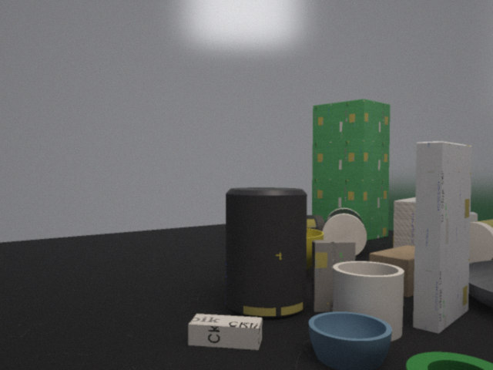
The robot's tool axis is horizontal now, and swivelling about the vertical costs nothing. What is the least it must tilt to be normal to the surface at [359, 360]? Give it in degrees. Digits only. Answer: 17
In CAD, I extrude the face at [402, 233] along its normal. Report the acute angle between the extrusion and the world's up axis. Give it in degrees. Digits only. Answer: 90
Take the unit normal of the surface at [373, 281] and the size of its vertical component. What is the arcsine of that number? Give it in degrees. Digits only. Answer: 0
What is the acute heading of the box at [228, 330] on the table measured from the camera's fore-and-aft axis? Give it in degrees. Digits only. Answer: 81
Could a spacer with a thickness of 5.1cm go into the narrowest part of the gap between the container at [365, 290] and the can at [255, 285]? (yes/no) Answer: no
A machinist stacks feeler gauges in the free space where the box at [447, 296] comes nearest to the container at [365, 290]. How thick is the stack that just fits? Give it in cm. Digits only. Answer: 1.1
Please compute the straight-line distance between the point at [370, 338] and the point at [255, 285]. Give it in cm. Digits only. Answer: 11.7
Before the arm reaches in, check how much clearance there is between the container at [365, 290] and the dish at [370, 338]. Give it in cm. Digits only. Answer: 0.4
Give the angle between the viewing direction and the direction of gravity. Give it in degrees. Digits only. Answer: 88
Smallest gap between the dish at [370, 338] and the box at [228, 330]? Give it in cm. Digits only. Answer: 3.5
